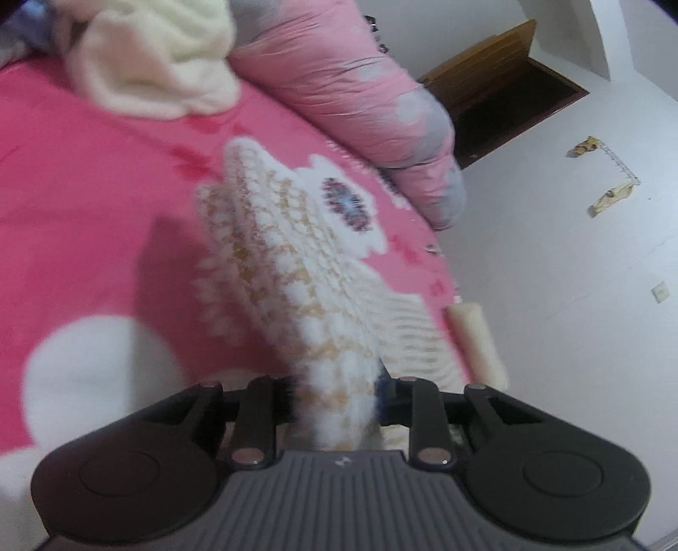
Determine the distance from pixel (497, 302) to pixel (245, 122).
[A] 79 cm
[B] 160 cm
[B]
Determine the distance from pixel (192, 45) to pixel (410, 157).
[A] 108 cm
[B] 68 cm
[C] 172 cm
[B]
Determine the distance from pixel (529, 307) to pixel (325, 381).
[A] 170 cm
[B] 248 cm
[A]
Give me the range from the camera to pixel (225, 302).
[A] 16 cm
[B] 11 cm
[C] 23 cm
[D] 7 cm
[C]
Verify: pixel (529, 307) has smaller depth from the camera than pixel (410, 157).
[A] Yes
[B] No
[B]
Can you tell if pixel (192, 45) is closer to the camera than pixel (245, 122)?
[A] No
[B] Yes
[B]
